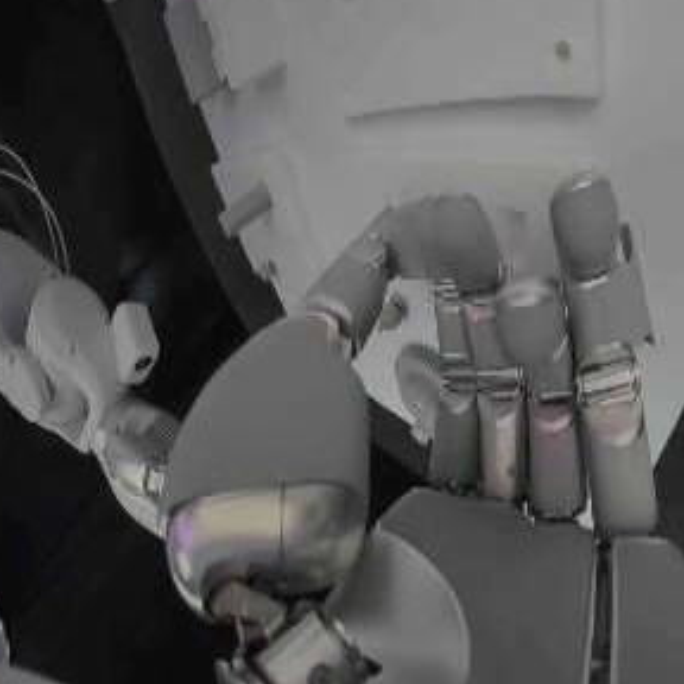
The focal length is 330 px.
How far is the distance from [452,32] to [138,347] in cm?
23.7

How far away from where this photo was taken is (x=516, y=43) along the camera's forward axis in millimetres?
65

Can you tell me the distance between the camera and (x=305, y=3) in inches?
4.63

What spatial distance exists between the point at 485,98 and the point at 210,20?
0.190 meters

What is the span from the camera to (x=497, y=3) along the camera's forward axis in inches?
2.45

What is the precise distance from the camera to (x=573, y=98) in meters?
0.066

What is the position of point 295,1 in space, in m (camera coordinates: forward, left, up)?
(0.121, 0.030, 0.127)

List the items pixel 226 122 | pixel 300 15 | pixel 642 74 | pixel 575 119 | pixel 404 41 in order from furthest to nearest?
pixel 226 122, pixel 300 15, pixel 404 41, pixel 575 119, pixel 642 74

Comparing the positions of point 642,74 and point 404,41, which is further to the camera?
point 404,41

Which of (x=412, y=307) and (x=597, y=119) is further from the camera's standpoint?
(x=412, y=307)

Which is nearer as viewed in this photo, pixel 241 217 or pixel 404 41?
pixel 404 41

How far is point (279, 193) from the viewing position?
0.222m

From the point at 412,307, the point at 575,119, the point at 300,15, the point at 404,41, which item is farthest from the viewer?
the point at 412,307

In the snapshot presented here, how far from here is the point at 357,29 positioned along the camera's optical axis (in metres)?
0.104

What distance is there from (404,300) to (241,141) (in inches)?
7.12

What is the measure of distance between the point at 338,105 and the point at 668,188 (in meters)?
0.142

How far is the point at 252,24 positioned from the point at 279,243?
0.490ft

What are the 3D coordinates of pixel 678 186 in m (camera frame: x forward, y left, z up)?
(0.052, -0.091, 0.034)

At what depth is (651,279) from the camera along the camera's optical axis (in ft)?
0.234

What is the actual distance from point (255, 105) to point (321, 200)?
0.079m

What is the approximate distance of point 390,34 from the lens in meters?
0.095

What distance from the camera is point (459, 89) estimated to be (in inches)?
3.42

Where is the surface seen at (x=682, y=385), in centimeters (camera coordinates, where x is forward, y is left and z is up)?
(7.6, -12.5, -1.7)
